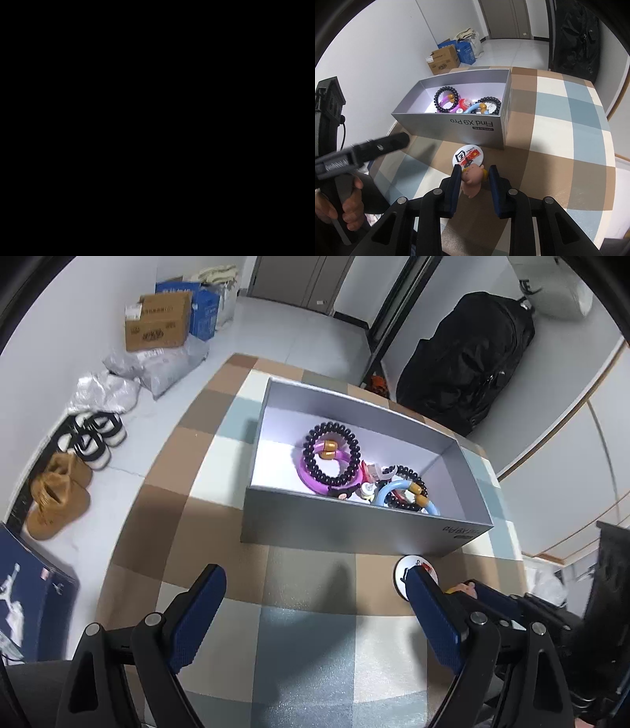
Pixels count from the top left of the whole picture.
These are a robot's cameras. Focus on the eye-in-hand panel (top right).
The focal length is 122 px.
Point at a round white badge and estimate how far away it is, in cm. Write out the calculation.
Position in the image: (469, 155)
Edges: (452, 159), (483, 153)
Size in the image = √((483 − 452)² + (159 − 153)²) = 32 px
Real size ≈ 4.0 cm
Distance from the camera = focal length × real size / size in the image = 122 × 4.0 / 32 = 15.2 cm
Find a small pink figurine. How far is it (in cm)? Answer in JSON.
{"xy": [472, 183], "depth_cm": 11.1}
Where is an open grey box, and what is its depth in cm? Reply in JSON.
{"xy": [453, 128], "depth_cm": 14.3}
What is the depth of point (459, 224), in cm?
11.2
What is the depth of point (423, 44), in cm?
85.4
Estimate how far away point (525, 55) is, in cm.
114.2
